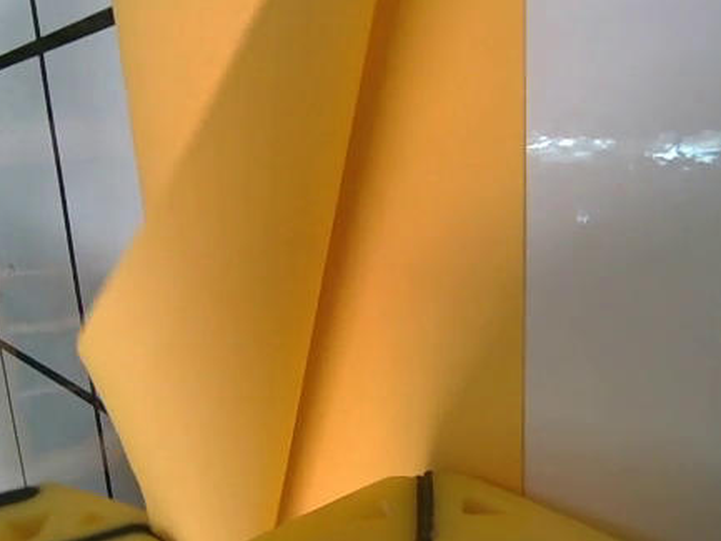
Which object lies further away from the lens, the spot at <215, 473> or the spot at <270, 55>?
the spot at <215, 473>
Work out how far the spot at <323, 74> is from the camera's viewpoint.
0.084 m
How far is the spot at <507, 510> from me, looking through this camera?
0.076 m
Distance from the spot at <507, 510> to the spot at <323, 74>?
0.058 m
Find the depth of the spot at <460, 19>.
0.077 m
